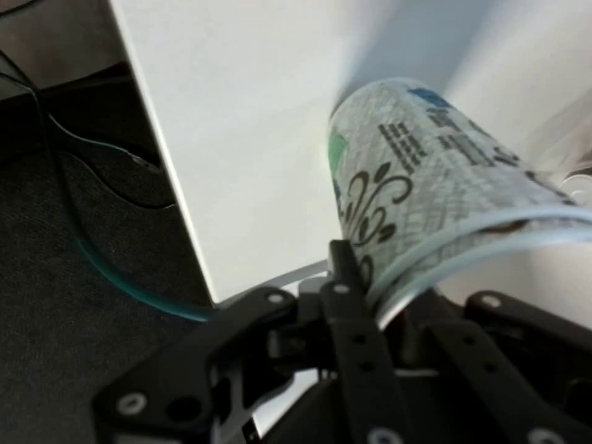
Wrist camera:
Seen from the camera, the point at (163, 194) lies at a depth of 131.1 centimetres.
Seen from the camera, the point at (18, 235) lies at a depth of 117.7 centimetres.
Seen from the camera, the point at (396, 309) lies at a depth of 12.6 centimetres.
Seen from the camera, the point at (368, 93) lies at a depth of 21.3 centimetres.
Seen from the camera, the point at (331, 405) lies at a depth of 8.5 centimetres.
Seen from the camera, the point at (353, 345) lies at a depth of 9.6 centimetres.
